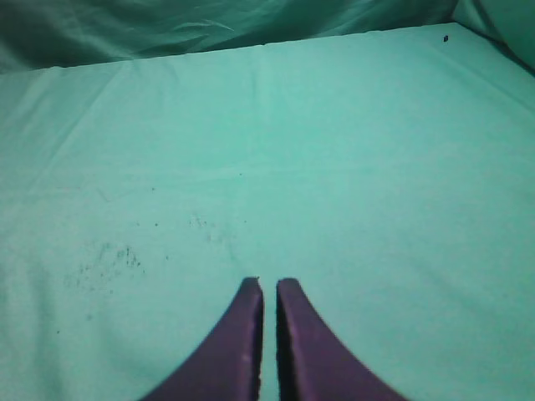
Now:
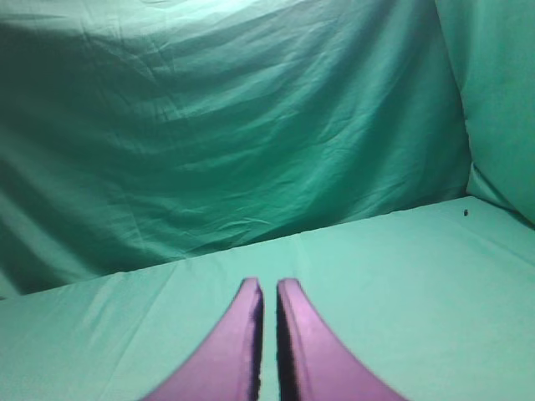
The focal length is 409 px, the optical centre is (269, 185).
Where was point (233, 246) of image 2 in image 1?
[188, 51]
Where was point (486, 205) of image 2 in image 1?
[469, 32]
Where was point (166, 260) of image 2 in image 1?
[111, 59]
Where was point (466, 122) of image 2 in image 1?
out of view
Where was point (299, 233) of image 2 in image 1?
[264, 44]
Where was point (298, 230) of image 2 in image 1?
[264, 41]
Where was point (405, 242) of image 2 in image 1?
[376, 63]
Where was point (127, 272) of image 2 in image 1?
[65, 68]
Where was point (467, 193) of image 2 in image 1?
[452, 19]
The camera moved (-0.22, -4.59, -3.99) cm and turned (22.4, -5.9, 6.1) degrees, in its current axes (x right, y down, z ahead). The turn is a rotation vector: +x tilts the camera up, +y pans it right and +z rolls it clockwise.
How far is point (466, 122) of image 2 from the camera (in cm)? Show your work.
In image 1: out of view, so can't triangulate
Depth ≈ 68.0 cm
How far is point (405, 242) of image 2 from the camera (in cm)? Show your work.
In image 1: (376, 63)
Lens distortion: small
Corrected for the turn = (376, 63) rotated by (-22.4, 5.9, -6.1) degrees = (412, 212)
Shift in y = 212 - 242 = -30 px
Pixels from centre = 212 - 185 = 27 px
Depth = (focal length · move down - pixels from centre · move ahead) / shift = (409 · (-4.59) - 27 · (-3.99)) / (-30) = (-1877.31 - (-107.73)) / (-30) = -1769.58 / (-30) = 59.0 cm
